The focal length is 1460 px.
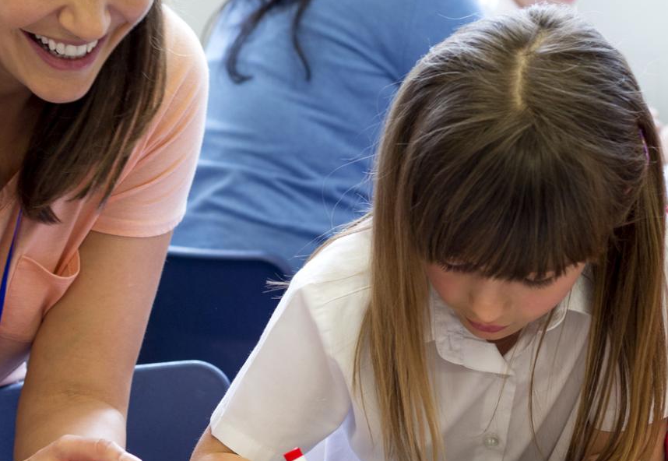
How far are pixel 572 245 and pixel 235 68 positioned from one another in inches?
44.5

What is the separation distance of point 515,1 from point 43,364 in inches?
68.0

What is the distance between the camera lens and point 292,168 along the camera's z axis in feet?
6.95

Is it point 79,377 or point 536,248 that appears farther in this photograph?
point 79,377

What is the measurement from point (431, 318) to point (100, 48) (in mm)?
358

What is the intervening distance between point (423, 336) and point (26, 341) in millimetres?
431

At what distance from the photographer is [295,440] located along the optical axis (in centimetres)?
120

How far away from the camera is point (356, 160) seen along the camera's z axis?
75.4 inches

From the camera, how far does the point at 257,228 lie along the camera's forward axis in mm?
2085

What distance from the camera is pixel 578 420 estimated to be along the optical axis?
48.6 inches

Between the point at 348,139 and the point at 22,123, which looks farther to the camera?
the point at 348,139

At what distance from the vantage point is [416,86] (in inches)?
45.8

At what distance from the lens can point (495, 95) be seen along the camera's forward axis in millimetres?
1119

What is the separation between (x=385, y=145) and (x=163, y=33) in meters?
0.26

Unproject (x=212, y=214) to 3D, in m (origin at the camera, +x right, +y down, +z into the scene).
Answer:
(-0.17, -0.02, 2.09)

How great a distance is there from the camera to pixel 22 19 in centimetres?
118

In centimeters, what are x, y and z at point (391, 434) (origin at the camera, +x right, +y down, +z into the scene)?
(5, 16, 118)

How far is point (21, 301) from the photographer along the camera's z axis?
4.44 ft

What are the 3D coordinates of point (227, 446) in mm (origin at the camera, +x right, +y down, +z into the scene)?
(-86, 175, 1182)

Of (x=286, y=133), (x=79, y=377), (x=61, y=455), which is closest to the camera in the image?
(x=61, y=455)

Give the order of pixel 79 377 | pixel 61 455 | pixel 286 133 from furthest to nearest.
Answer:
pixel 286 133 > pixel 79 377 > pixel 61 455

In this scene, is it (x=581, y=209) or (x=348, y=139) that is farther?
(x=348, y=139)

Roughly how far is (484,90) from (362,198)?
0.98m
